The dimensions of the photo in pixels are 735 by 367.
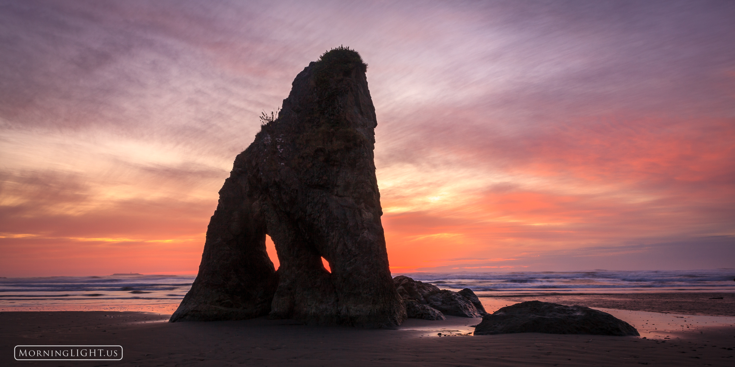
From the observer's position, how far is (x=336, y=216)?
10422 mm

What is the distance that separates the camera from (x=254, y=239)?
13062 mm

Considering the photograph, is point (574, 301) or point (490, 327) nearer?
point (490, 327)

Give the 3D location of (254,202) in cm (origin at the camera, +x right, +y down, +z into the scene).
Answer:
(-351, 59, 1238)

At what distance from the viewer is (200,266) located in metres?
12.4

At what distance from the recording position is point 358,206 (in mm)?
10578

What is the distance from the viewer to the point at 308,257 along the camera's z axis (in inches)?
447

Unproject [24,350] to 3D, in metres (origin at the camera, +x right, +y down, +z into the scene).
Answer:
(-6.17, 3.01, 7.18)

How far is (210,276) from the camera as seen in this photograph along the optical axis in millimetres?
12062

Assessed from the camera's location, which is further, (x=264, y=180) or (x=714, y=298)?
(x=714, y=298)

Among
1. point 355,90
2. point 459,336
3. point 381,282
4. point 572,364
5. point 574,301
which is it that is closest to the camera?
point 572,364

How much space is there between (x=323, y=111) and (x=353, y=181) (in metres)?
2.27

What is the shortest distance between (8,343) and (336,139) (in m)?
8.22

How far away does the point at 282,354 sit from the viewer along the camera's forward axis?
6242 millimetres

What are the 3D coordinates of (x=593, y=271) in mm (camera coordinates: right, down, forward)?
(37441, 14661, 66062)

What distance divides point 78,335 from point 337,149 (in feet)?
23.8

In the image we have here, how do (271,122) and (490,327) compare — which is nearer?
(490,327)

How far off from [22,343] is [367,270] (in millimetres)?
7212

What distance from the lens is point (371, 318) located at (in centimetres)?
963

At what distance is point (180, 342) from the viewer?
24.7 feet

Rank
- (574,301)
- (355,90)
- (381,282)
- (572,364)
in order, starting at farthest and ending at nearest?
(574,301) > (355,90) > (381,282) > (572,364)

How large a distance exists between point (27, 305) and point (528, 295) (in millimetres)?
26928

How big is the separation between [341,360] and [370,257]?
4.48 m
